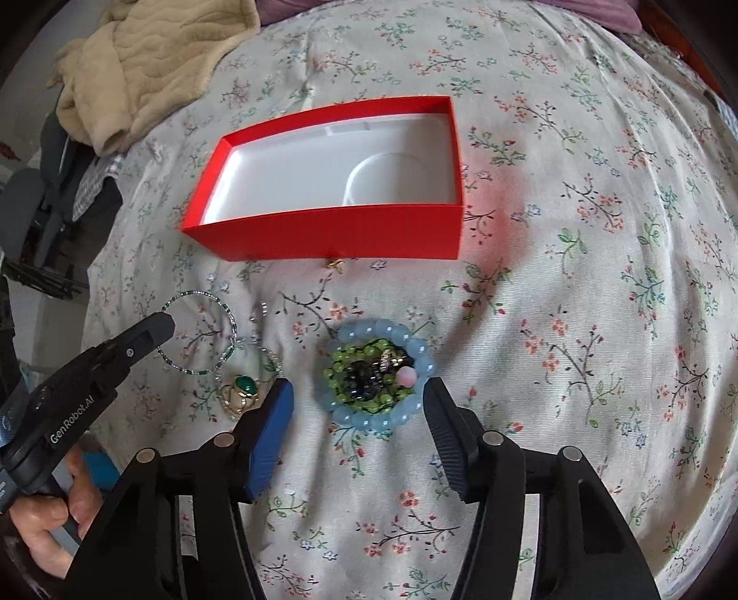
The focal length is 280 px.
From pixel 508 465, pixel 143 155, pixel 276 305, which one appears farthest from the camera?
pixel 143 155

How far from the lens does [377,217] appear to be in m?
0.134

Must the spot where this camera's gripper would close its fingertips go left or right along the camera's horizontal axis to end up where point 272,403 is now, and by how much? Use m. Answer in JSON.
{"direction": "left", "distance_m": 0.033}

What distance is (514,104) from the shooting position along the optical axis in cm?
17.1

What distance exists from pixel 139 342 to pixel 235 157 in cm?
16.0

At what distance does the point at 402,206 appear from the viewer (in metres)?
0.122

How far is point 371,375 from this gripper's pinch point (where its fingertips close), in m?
0.028

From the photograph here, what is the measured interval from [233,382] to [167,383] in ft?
0.279

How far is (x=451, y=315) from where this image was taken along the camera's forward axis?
0.520 feet

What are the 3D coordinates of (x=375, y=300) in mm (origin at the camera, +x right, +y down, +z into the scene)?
(9, -7, 173)

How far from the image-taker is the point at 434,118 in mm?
148

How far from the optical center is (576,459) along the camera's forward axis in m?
0.058

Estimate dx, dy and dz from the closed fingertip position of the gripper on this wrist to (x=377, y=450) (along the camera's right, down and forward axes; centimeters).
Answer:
(0.8, 4.5, 2.4)

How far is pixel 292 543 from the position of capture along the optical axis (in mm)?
138

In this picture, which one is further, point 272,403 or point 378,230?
point 378,230

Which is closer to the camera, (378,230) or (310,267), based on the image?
(378,230)

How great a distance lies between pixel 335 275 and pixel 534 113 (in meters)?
0.221

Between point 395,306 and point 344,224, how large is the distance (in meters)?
0.057

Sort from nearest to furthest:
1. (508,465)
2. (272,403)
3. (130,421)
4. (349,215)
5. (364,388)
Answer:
1. (508,465)
2. (272,403)
3. (349,215)
4. (364,388)
5. (130,421)

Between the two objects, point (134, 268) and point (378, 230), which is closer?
point (378, 230)

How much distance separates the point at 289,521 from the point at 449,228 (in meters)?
0.202

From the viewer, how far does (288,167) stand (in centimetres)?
17.8

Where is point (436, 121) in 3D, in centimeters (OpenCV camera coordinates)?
(4.8, -12.2, 14.8)

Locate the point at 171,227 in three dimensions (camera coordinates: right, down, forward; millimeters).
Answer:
(-210, -94, 255)

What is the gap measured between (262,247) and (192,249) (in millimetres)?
102

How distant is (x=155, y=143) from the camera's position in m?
0.352

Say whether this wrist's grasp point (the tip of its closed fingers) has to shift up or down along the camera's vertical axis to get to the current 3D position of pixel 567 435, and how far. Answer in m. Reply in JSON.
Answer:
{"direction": "down", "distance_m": 0.033}
